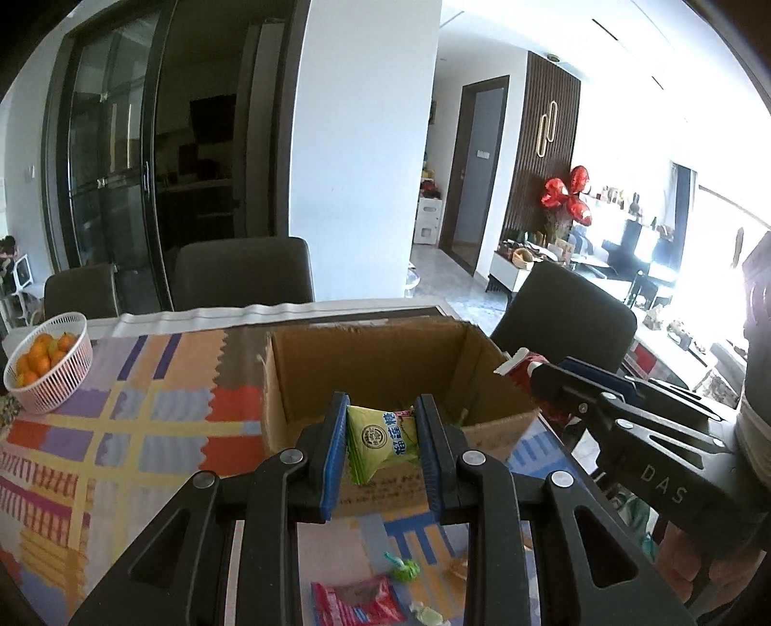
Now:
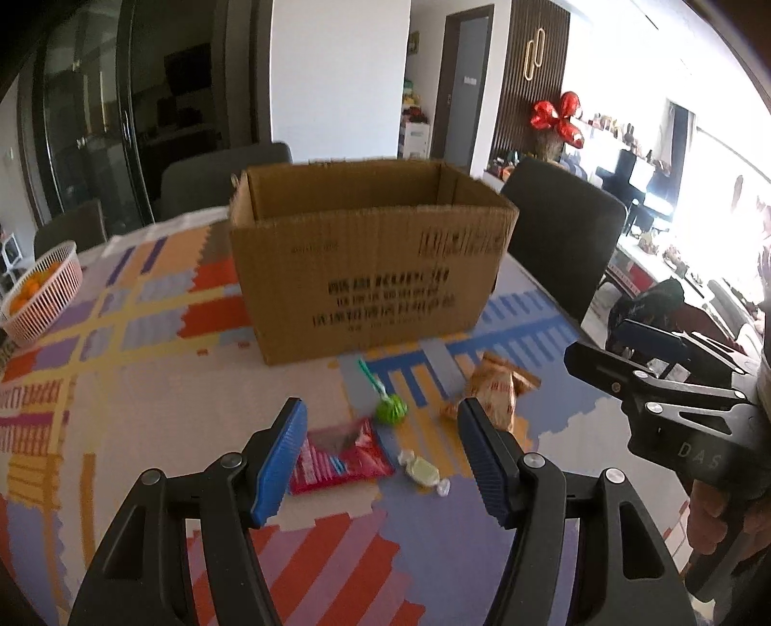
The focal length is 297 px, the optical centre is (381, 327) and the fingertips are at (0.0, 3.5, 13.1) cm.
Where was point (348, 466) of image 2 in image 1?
[369, 616]
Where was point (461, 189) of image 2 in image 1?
[484, 361]
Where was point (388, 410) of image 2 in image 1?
[404, 574]
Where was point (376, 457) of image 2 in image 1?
[392, 608]
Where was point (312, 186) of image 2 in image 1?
[340, 351]
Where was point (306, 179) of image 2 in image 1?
[332, 346]
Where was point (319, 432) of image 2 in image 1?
[344, 587]
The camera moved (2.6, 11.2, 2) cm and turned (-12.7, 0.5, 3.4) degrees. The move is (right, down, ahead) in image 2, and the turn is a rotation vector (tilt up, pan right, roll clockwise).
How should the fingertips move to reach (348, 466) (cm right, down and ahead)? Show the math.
In image 1: (369, 616)
Lens distortion: too large to triangulate
Depth ≈ 19.9 cm
Right of the camera ≈ -2.5 cm
Down from the camera ≈ 10.2 cm
Offset = (right, down, depth) - fingertips = (-2.5, 10.2, 19.9) - (0.0, 3.5, 13.1) = (-2.5, 6.7, 6.8) cm
Is that point where the fingertips would close? no
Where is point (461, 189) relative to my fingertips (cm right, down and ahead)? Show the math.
In image 1: (484, 361)
Lens distortion: too large to triangulate
Depth ≈ 29.6 cm
Right of the camera ≈ 8.9 cm
Down from the camera ≈ -15.4 cm
Offset = (right, down, depth) - fingertips = (8.9, -15.4, 29.6) - (0.0, 3.5, 13.1) = (8.9, -18.9, 16.5) cm
Is that point where the fingertips would close? no
